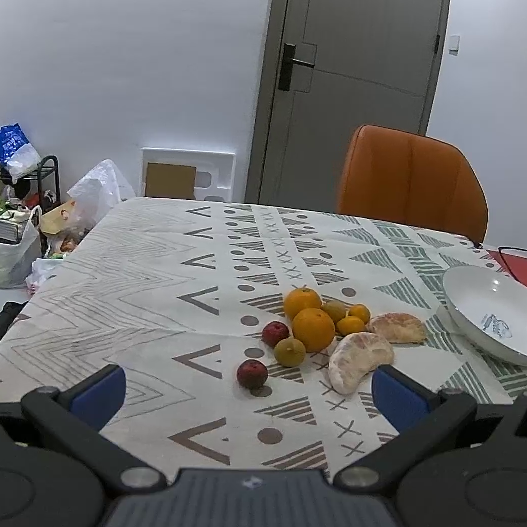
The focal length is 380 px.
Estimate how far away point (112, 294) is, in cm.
39.0
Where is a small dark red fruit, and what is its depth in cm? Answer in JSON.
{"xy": [253, 373], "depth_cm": 30.4}
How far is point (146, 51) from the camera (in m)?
1.495
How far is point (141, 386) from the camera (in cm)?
28.9
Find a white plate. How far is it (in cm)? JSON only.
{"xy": [494, 309], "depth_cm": 46.0}
